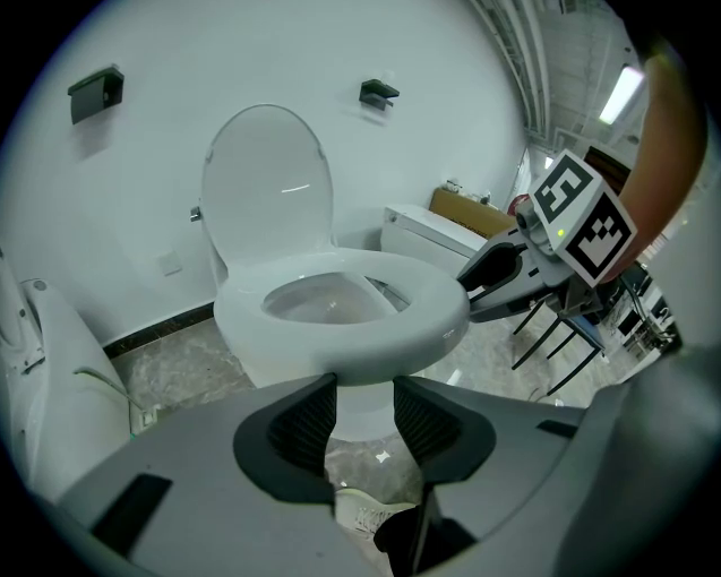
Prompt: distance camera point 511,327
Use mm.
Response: 970 mm.

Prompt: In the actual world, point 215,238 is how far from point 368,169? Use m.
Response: 0.835 m.

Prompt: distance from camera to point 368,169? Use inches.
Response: 32.9 in.

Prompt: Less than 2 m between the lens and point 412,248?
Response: Yes.

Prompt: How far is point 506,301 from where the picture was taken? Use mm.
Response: 138 mm.

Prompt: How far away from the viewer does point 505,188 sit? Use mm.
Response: 2568 mm.

